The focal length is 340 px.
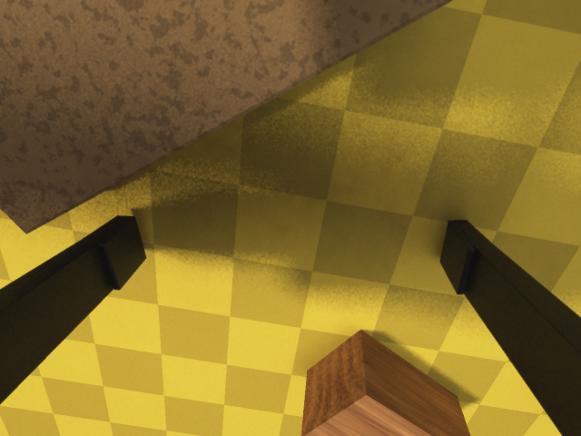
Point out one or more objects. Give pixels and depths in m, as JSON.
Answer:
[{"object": "box", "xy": [121, 83], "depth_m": 0.074}, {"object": "block", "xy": [376, 395], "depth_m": 0.116}]

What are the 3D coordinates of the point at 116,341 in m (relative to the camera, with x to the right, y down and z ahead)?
(-0.078, 0.055, 0.159)

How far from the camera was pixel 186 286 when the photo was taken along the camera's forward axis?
0.456ft

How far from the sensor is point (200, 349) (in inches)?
6.11

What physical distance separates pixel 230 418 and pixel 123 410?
56 millimetres

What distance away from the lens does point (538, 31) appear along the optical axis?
8.3 centimetres

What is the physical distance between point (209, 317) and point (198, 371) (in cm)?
3.6

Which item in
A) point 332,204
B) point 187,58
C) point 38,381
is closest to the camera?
point 187,58

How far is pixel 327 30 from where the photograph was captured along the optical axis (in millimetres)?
64

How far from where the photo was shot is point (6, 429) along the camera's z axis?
20.3 centimetres

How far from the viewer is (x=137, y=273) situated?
0.455 ft

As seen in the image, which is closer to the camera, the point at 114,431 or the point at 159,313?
the point at 159,313

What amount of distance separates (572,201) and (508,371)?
82 millimetres

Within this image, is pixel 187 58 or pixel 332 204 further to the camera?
pixel 332 204

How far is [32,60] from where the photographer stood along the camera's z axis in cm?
7.5

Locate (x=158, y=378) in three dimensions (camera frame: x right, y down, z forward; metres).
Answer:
(-0.063, 0.077, 0.168)

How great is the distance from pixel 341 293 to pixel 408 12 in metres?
0.10

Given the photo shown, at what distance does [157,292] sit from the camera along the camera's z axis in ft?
0.47
